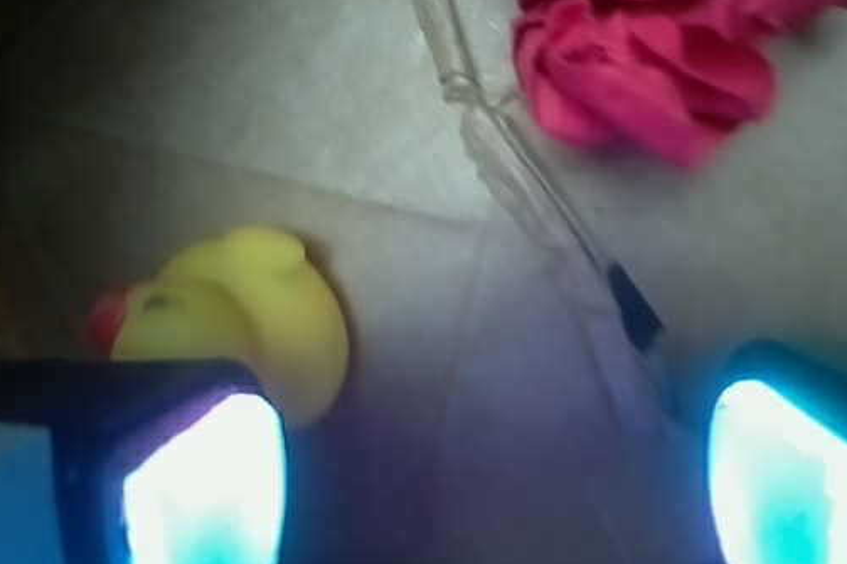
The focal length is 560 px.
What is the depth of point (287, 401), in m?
0.083
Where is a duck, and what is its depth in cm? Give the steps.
Location: (243, 298)
Endpoints: (153, 279), (348, 351)
Apparent size = √((348 − 153)² + (351 − 279)²) = 208 px
Real size ≈ 3.1 cm
Distance from the camera = focal length × real size / apparent size = 560 × 3.1 / 208 = 8.3 cm
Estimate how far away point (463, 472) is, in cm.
9.3
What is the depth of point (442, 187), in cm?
9.1
